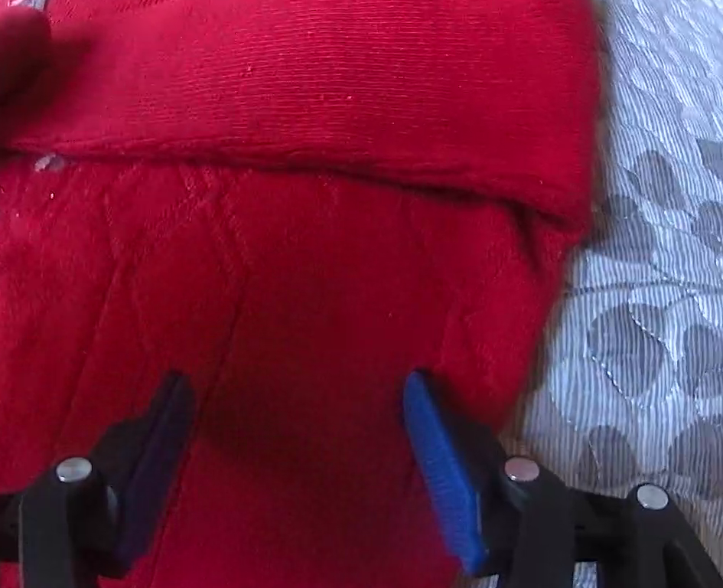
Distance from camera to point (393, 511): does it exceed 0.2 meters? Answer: nope
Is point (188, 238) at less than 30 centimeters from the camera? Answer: yep
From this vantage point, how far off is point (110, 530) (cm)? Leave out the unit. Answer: 6.1
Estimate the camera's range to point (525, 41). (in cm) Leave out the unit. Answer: 15.8
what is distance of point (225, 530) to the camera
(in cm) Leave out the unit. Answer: 11.1
